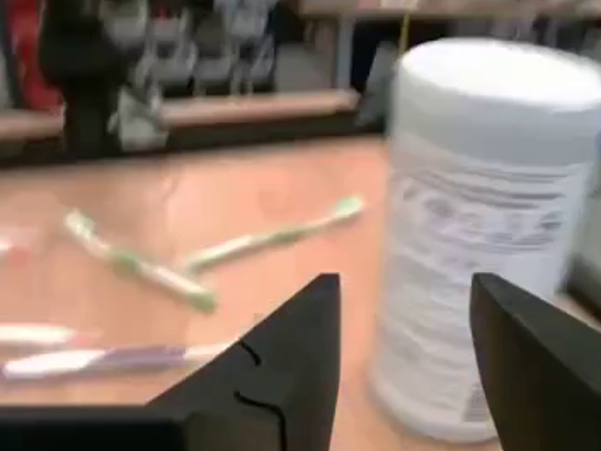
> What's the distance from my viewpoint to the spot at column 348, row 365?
Around 38.2 cm
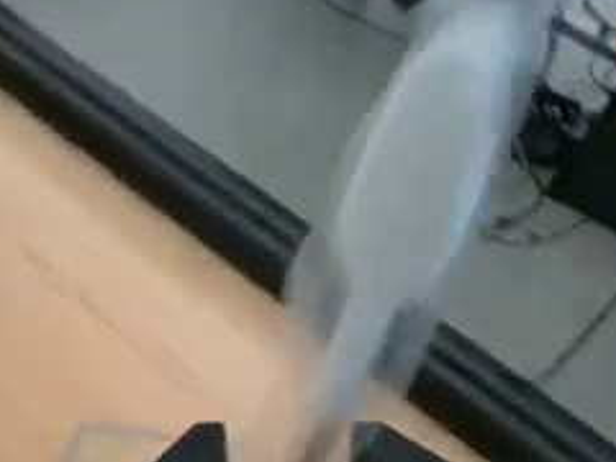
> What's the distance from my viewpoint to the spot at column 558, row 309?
Around 192.1 cm
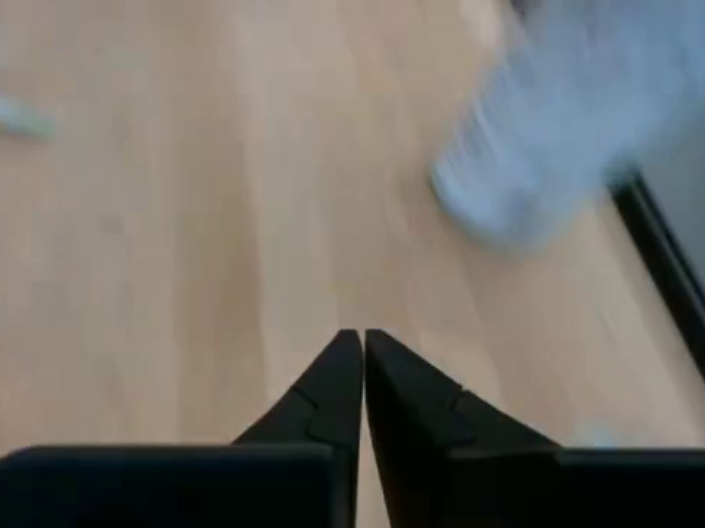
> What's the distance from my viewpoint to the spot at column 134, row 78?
Around 33.4 cm
